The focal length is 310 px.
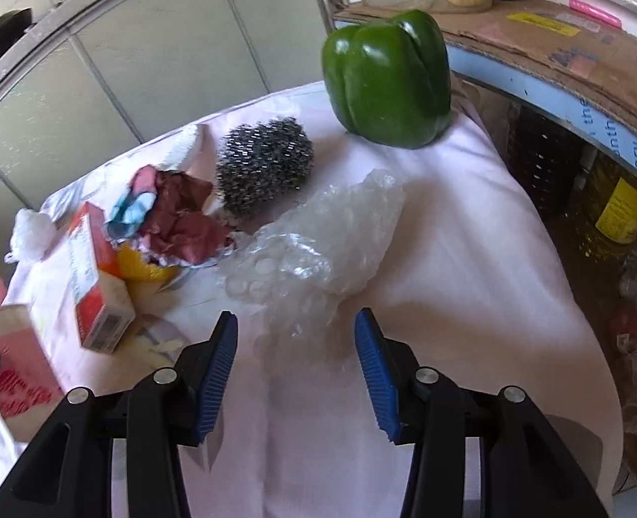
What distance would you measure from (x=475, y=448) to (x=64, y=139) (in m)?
0.925

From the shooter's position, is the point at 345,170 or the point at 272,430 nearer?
the point at 272,430

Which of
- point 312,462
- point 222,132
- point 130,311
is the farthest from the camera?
point 222,132

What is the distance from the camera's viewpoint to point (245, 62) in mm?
714

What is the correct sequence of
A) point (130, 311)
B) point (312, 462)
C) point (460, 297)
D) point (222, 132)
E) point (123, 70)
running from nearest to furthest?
point (312, 462), point (460, 297), point (130, 311), point (222, 132), point (123, 70)

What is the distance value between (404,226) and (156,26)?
78.4 centimetres

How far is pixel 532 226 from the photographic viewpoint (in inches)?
5.04

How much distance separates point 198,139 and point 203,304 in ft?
0.501

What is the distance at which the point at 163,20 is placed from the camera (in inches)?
20.14

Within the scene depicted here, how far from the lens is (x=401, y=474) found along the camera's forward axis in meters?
0.097

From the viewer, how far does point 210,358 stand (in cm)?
8.7

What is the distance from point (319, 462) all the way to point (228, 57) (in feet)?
2.893

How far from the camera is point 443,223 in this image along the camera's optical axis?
151 millimetres

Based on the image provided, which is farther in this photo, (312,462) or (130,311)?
(130,311)

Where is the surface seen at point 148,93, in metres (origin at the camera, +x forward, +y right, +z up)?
(0.623, -0.433, 0.422)

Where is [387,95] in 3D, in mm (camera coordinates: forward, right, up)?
(153, 41, 91)

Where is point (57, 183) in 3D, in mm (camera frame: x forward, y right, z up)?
(601, -711, 195)

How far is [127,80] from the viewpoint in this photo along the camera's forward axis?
56.6 cm

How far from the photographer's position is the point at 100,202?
261 mm

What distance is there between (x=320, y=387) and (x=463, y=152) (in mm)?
156

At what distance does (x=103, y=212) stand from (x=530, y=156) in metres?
0.644

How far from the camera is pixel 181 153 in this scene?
22.2 cm

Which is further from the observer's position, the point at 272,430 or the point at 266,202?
the point at 266,202
